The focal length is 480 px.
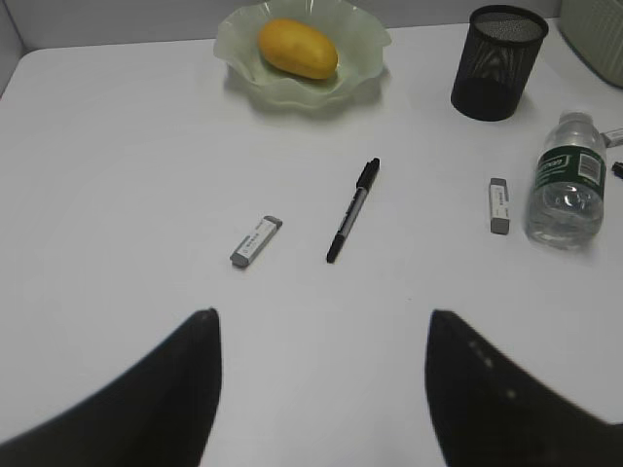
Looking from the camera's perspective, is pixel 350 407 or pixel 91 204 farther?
pixel 91 204

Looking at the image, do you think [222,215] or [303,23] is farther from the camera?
[303,23]

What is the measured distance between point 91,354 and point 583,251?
1.385 feet

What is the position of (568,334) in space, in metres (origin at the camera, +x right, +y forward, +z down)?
(0.202, 0.379, 0.093)

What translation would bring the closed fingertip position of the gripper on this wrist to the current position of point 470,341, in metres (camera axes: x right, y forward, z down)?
(0.030, -0.021, -0.006)

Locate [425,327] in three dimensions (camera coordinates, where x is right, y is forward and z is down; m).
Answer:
(0.091, 0.381, 0.089)

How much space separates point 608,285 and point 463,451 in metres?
0.386

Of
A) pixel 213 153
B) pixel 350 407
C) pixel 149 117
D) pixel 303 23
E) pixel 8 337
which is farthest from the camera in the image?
pixel 303 23

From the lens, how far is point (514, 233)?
44.6 centimetres

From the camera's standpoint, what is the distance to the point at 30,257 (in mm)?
424

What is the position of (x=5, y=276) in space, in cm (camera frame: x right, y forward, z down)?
(-26.0, 41.0, 5.2)

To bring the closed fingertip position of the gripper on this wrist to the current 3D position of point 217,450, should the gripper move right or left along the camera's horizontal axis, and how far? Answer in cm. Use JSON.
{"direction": "left", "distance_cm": 6.5}

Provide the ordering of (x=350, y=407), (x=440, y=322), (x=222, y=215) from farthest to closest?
(x=222, y=215) > (x=350, y=407) > (x=440, y=322)

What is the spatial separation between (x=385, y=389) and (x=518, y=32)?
41.8 cm

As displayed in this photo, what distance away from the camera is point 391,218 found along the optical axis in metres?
0.458

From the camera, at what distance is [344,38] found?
0.637 m

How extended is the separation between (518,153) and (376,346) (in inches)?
11.24

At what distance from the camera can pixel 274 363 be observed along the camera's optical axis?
36.1 centimetres

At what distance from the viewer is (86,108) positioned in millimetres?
568

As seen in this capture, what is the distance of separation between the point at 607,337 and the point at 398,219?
191mm

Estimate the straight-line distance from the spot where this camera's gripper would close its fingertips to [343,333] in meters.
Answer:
0.265

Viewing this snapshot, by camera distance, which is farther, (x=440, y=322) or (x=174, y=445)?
(x=440, y=322)

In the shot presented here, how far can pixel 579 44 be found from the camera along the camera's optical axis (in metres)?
0.641

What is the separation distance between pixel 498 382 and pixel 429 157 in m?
0.453

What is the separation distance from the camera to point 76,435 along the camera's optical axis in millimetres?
68

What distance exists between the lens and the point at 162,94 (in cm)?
58.8

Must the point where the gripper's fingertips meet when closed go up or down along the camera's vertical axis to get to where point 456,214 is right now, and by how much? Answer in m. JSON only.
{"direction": "up", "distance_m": 0.033}
